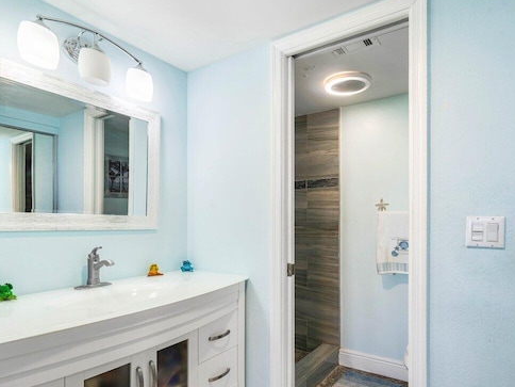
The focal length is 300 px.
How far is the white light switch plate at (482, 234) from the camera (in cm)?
112.6
